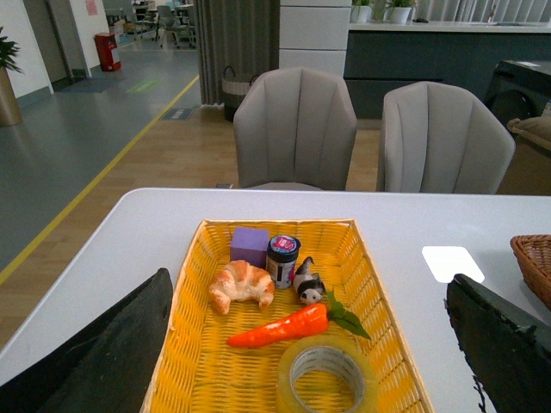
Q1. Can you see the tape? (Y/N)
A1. Y.

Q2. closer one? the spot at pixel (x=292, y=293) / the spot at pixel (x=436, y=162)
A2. The spot at pixel (x=292, y=293).

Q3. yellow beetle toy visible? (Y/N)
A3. N.

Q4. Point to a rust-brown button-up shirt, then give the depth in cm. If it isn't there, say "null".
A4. null

